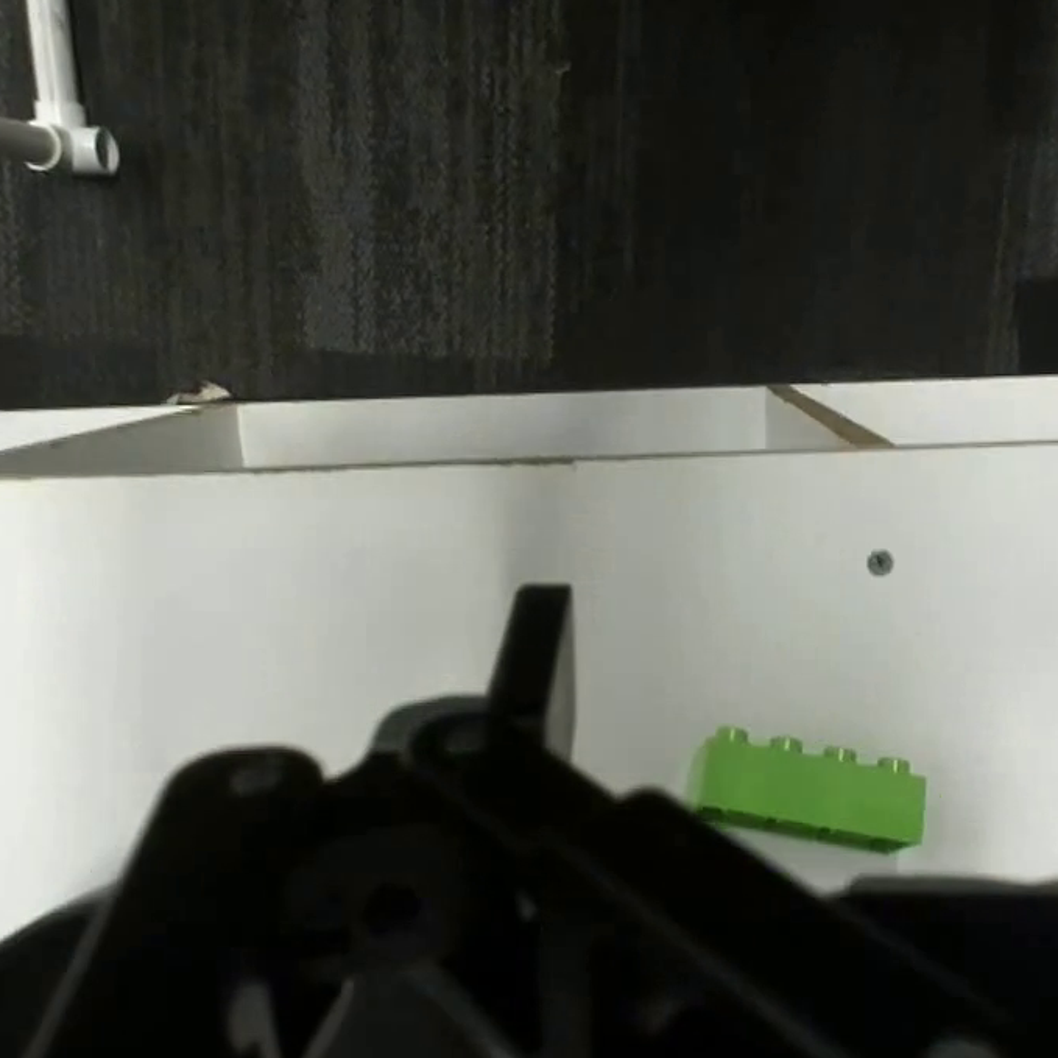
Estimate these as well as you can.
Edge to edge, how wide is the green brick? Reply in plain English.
The green brick: about 1.0 inches.
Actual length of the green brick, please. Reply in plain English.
Probably 2.6 inches.
